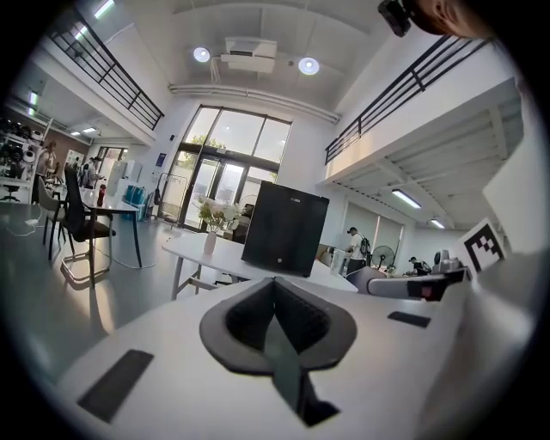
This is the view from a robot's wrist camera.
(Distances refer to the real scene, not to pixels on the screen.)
Question: Kindly provide the distance between the spot at column 326, row 261 and the spot at column 334, row 240.
Answer: Just about 2.7 feet.

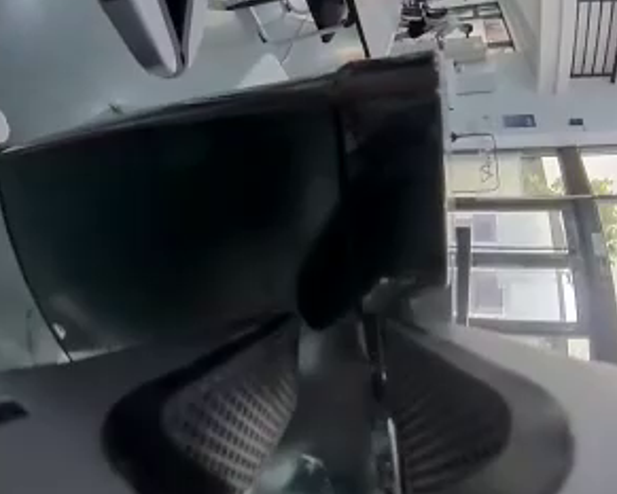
Question: Kindly provide the distance between the spot at column 613, row 312 and the spot at column 535, row 92.
Answer: Just about 11.0 feet.

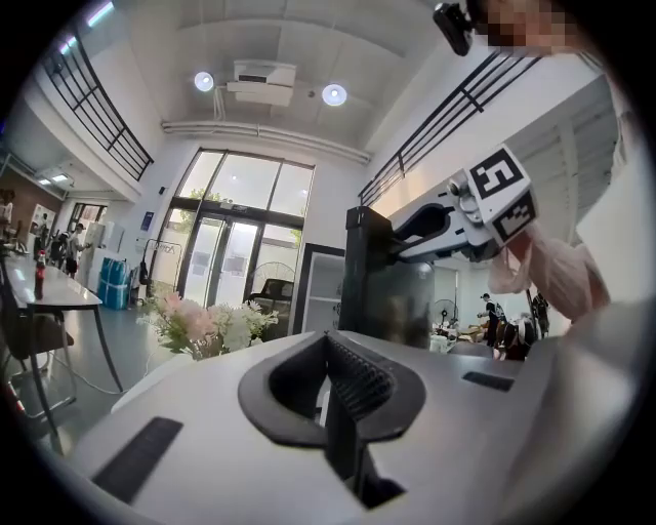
Question: Kindly provide the distance between the spot at column 372, row 151 and the spot at column 357, row 149.
Answer: Just about 1.6 feet.

